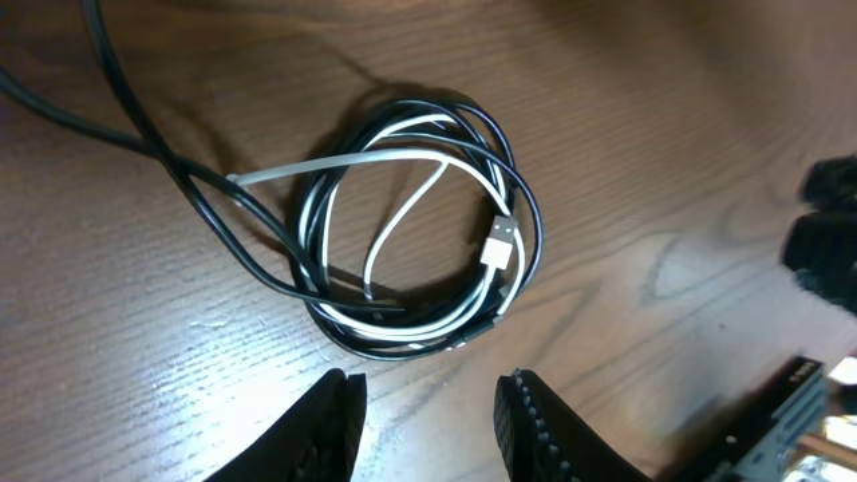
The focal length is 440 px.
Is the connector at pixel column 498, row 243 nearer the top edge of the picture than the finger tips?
Yes.
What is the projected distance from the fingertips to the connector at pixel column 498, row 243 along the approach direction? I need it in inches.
5 in along the approach axis.
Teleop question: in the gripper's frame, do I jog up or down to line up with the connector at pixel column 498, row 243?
Shift down.
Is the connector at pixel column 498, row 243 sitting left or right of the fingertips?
Right for the connector at pixel column 498, row 243.
